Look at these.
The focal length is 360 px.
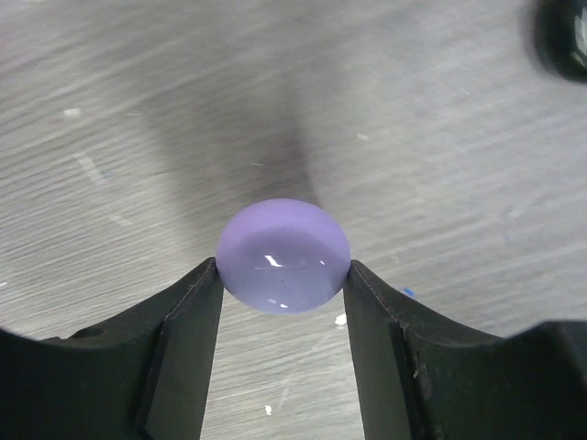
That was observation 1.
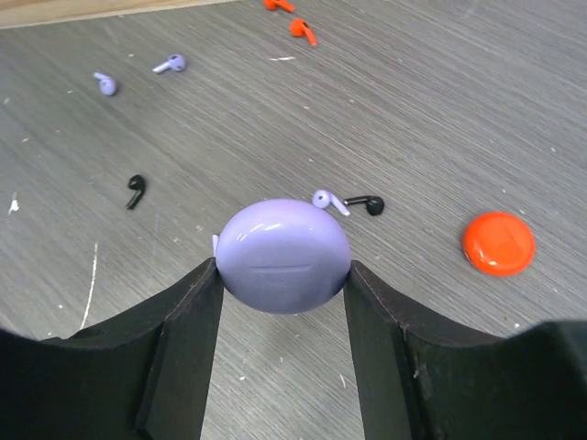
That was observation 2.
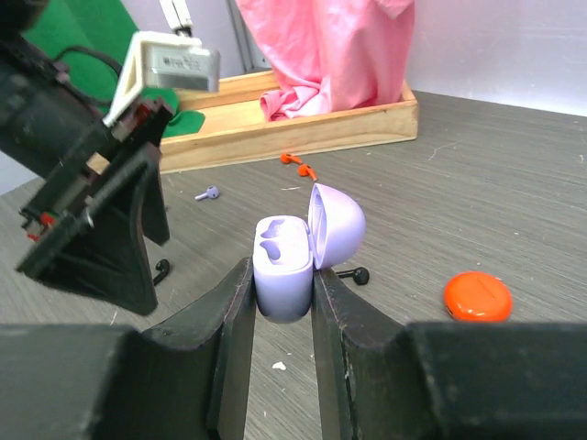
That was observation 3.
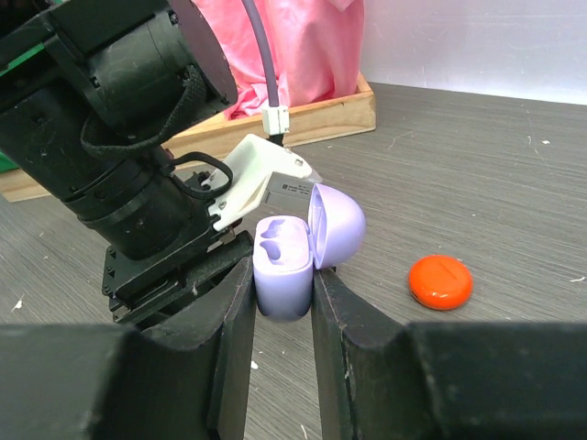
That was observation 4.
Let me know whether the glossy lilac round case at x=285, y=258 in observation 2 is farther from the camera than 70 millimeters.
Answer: Yes
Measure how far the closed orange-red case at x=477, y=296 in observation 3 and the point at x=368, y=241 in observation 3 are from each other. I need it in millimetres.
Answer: 119
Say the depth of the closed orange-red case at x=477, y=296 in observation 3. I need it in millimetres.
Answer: 280
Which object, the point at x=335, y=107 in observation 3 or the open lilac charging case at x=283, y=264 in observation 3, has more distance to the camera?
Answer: point at x=335, y=107 in observation 3
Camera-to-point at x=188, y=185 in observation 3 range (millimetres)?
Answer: 514
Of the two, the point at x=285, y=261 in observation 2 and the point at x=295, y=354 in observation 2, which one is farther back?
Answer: point at x=295, y=354 in observation 2
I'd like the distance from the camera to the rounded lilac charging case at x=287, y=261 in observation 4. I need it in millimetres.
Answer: 120
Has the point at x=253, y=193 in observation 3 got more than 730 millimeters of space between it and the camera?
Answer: No
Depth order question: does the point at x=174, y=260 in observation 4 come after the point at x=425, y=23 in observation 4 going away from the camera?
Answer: No
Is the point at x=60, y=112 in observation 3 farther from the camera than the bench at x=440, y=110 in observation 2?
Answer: No
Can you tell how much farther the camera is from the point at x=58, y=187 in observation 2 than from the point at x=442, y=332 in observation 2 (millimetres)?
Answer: 263
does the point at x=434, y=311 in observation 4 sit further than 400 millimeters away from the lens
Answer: No
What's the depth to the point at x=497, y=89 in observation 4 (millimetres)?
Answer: 538
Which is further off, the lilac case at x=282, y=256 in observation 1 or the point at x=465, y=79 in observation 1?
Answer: point at x=465, y=79 in observation 1
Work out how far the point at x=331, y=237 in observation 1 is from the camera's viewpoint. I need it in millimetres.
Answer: 121
